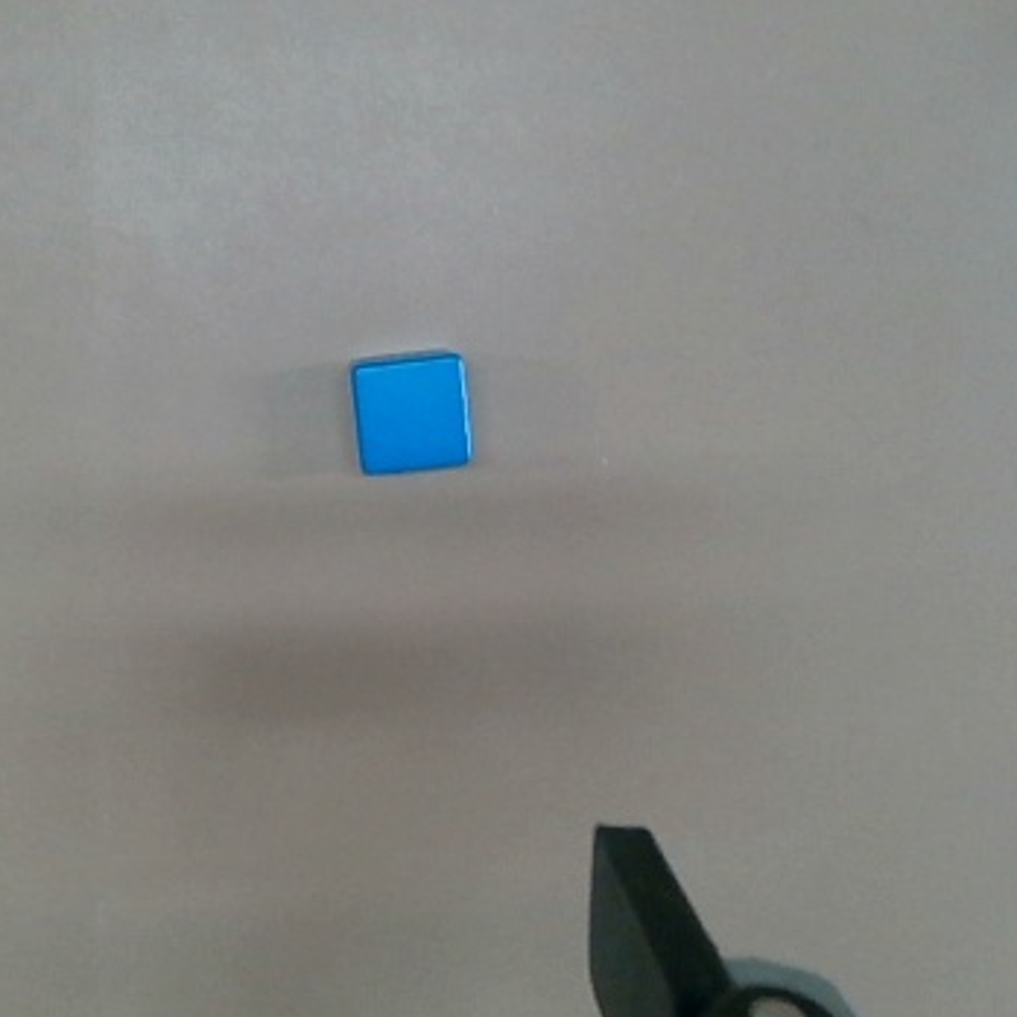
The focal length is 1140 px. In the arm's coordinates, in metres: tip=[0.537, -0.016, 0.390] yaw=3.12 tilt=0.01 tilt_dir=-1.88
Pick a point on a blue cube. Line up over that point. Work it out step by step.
Blue cube: at (410, 395)
Where the gripper would land: (312, 472)
Gap right in the picture: about 0.044 m
Gap up in the picture: about 0.040 m
Picture right, in the arm's axes = (cos(yaw), sin(yaw)) = (cos(3.12), sin(3.12)) = (-1.000, 0.022)
Picture up, in the arm's axes = (-sin(yaw), cos(yaw)) = (-0.022, -1.000)
Move = gap right * picture right + gap up * picture up = 0.044 * (-1.000, 0.022) + 0.040 * (-0.022, -1.000) = (-0.045, -0.039) m
Goal = tip + move = (0.537, -0.016) + (-0.045, -0.039) = (0.492, -0.055) m
Length of the move = sqrt((-0.045)^2 + (-0.039)^2) = 0.060 m
Lined up before moving (within 0.02 m)? 0.060 >= 0.02, so no
